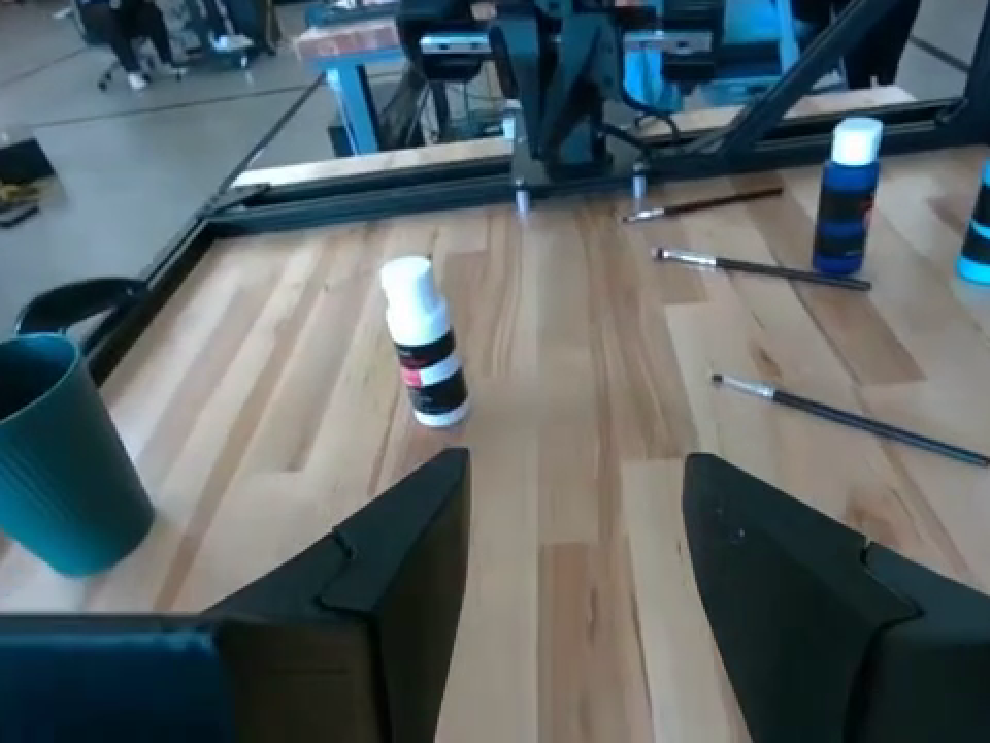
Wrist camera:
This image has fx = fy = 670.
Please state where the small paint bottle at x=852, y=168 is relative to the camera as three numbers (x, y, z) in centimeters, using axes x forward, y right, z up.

(42.1, 21.1, 13.2)

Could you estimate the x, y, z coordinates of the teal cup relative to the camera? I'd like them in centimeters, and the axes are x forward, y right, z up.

(29.6, -21.6, -4.1)

